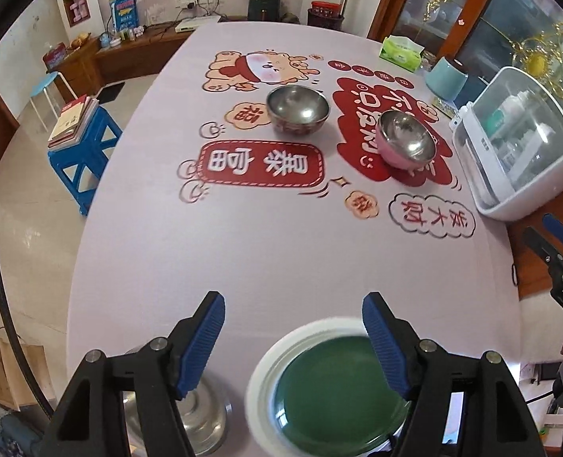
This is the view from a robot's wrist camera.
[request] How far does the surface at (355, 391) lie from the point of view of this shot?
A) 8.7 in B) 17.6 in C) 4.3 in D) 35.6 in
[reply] A) 8.7 in
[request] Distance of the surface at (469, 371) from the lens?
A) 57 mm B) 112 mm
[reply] A) 57 mm
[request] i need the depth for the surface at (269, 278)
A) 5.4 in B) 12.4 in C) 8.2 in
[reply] B) 12.4 in
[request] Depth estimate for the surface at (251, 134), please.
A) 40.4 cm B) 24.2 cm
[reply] A) 40.4 cm
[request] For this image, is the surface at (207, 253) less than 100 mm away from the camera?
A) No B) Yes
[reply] A) No
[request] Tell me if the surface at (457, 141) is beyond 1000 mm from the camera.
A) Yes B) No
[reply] B) No
